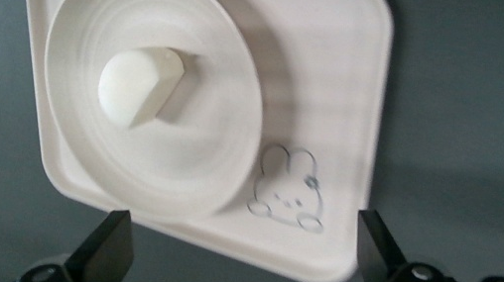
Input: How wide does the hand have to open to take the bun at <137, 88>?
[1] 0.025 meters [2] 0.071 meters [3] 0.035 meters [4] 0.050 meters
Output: [4] 0.050 meters
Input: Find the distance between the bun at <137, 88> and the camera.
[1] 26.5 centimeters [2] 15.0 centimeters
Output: [1] 26.5 centimeters
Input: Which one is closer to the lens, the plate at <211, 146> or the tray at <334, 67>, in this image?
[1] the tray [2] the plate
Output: [1] the tray
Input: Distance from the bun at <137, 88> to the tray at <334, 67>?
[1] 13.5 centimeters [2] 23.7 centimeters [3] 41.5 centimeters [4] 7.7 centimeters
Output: [1] 13.5 centimeters
